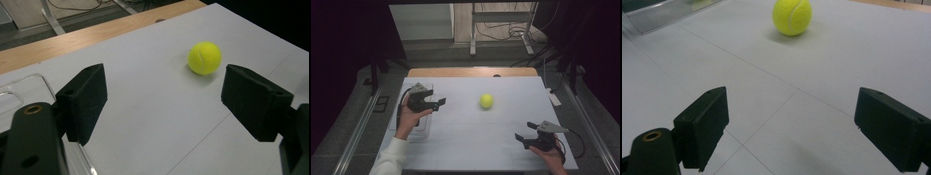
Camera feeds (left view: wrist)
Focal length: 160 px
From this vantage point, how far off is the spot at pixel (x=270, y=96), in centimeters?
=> 7.1 cm.
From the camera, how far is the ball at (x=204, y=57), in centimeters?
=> 29.4 cm.
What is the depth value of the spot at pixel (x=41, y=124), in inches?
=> 2.4 in.
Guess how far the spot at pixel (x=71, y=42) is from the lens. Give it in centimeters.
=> 38.6 cm.
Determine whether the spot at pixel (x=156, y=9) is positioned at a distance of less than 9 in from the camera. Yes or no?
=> No.
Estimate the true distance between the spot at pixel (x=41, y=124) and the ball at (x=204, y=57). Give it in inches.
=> 11.0 in.
